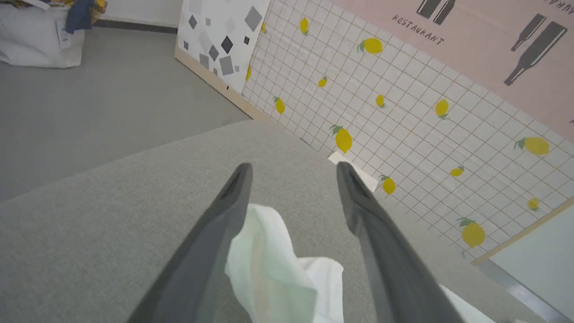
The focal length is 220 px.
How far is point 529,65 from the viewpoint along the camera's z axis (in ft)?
1.890

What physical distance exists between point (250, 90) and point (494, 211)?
1.105 metres

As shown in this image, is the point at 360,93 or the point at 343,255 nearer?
the point at 343,255

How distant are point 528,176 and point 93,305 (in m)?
1.030

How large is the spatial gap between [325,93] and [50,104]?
40.34 inches

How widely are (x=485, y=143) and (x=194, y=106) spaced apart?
3.868ft

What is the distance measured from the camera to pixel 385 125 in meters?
0.830

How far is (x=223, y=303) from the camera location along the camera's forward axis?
0.610 feet

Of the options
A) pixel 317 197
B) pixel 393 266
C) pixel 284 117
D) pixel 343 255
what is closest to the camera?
pixel 393 266

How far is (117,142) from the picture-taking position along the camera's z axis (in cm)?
74.6

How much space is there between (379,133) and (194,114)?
2.686ft

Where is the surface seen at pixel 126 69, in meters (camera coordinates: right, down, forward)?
(-0.806, -0.419, 1.087)

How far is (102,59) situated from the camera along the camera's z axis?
3.519ft

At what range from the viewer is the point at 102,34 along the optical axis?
1258 mm

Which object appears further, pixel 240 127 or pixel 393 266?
pixel 240 127

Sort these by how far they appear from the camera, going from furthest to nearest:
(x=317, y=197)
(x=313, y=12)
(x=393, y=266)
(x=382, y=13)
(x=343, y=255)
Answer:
(x=313, y=12) → (x=382, y=13) → (x=317, y=197) → (x=343, y=255) → (x=393, y=266)

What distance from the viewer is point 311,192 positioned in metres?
0.350

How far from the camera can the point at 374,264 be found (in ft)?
0.234

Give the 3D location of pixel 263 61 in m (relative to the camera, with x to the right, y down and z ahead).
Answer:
(-0.105, -0.424, 1.020)

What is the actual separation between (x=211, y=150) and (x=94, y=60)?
1165 millimetres

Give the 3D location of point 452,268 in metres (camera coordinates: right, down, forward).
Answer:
(0.266, 0.185, 0.339)

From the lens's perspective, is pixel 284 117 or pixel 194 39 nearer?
pixel 284 117

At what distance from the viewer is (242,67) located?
1.088 meters
